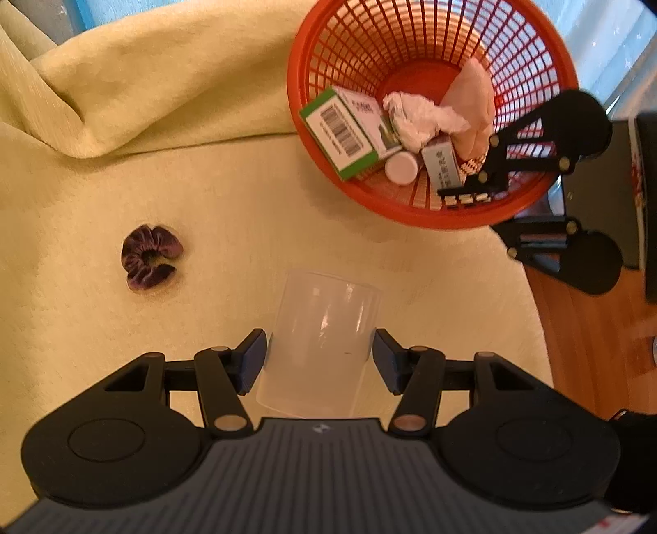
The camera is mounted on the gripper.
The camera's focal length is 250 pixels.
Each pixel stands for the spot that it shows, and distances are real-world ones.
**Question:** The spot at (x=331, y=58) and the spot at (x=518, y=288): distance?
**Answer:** They're about 27.1 cm apart.

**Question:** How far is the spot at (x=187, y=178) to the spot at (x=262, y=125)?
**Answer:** Roughly 9.2 cm.

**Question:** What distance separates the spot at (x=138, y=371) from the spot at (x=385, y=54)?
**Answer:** Close to 28.0 cm.

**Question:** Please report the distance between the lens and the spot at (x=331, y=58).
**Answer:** 15.0 cm from the camera.

